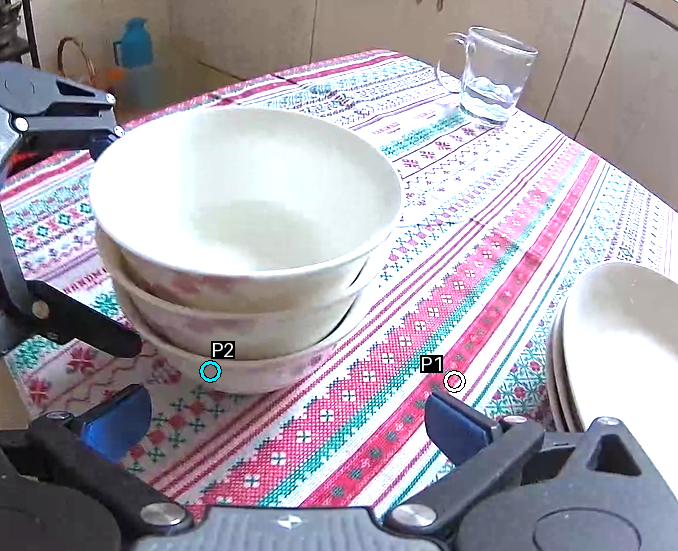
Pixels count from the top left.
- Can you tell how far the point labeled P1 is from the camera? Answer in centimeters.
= 20.1
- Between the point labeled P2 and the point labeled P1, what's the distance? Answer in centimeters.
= 12.1
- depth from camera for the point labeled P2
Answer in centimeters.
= 13.6
